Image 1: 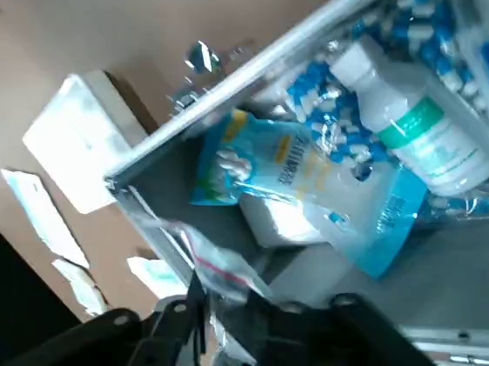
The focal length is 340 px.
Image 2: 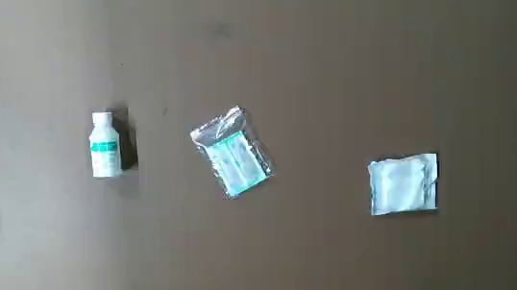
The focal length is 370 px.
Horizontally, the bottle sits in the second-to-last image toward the right.
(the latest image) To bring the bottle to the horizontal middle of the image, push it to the right.
